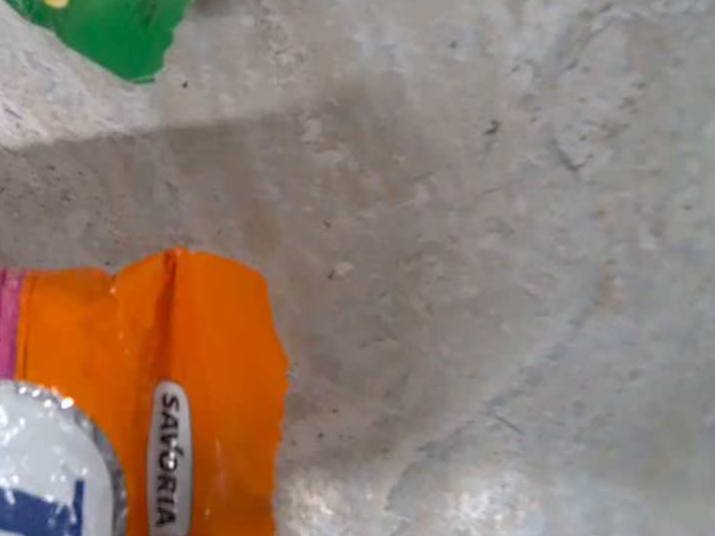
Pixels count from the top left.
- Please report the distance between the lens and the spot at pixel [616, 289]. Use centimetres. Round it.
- ~14 cm.
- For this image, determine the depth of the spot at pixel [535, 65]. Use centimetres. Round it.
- ~13 cm.
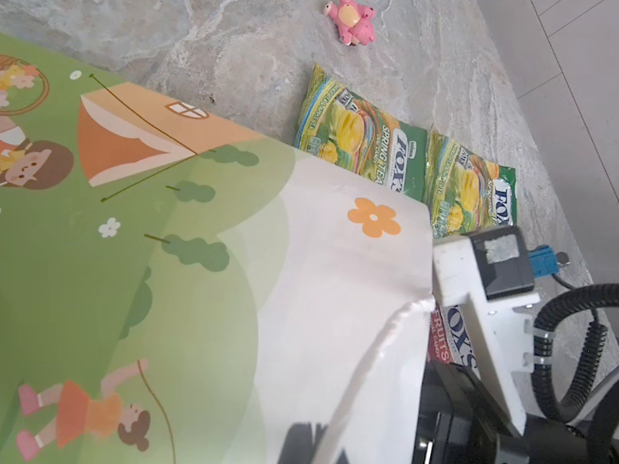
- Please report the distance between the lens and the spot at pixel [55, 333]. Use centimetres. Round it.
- ~21 cm.
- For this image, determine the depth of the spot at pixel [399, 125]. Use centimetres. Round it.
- ~50 cm.
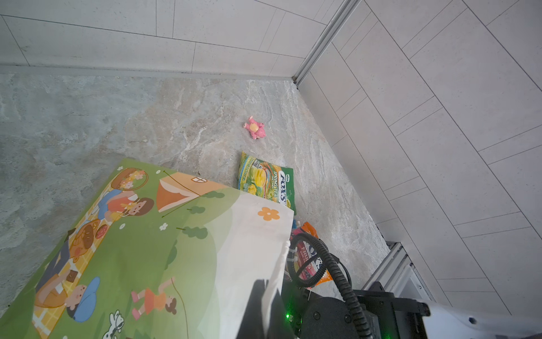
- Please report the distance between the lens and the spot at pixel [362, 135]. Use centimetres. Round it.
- ~68 cm.
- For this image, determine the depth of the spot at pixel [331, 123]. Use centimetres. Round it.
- ~76 cm.
